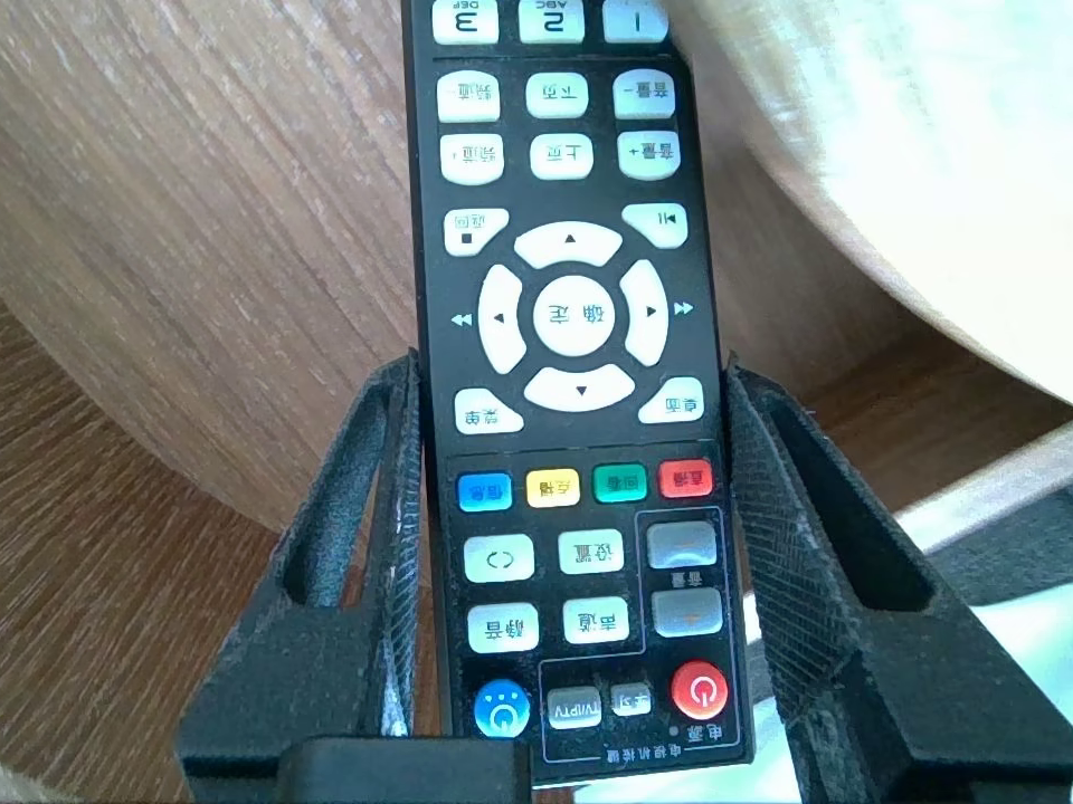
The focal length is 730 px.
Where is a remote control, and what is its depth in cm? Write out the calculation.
Location: (576, 459)
Opposite edges: (423, 397), (719, 372)
Size in the image = sqrt((719 - 423)^2 + (397 - 372)^2) = 297 px
Physical size: about 4.7 cm
Depth = focal length * physical size / size in the image = 730 * 4.7 / 297 = 11.6 cm
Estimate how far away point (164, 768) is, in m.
0.149
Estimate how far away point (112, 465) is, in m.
0.206
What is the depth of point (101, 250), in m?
0.198
